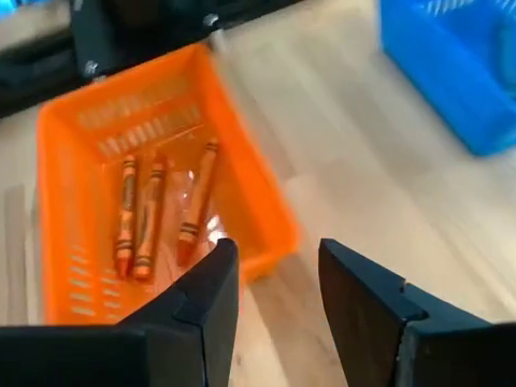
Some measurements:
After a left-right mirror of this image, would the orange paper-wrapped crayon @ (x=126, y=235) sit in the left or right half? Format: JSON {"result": "right"}
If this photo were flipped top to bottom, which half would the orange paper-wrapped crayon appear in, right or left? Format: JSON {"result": "left"}
